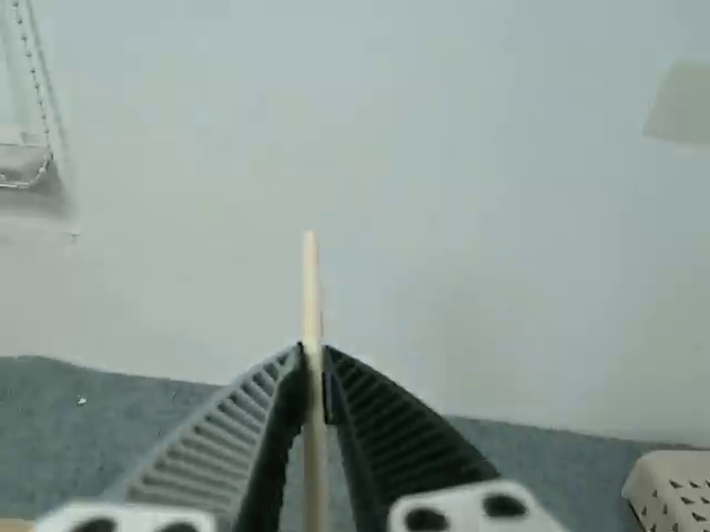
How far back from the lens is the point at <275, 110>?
46.6 cm
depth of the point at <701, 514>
45.8 cm
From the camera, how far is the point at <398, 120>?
45.9 cm
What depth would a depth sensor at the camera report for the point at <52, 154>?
51.1 cm
